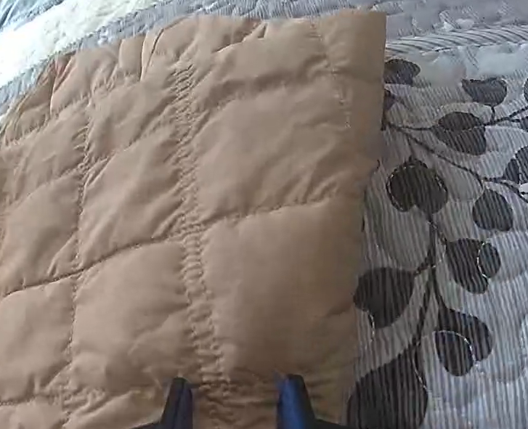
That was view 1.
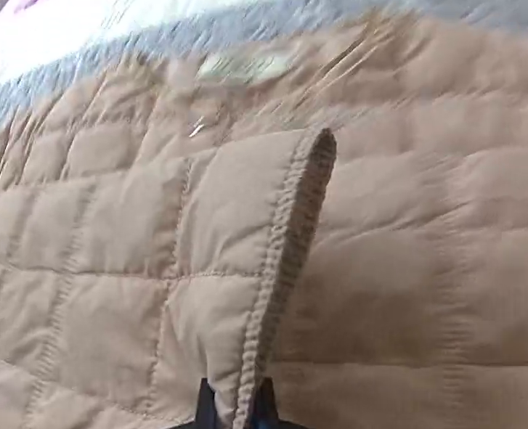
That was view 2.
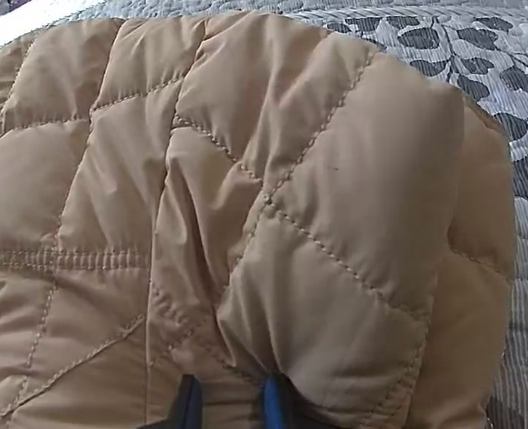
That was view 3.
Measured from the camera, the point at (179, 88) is 0.140 m away.
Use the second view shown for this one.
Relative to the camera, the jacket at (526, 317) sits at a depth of 0.133 m.
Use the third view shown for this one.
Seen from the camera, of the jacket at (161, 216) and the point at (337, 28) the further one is the point at (337, 28).
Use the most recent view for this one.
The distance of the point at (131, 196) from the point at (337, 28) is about 0.203 m.
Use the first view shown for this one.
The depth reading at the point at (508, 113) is 0.161 m.
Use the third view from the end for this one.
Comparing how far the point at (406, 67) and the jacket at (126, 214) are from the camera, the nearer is the jacket at (126, 214).
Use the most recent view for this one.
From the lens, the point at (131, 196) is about 0.137 m away.
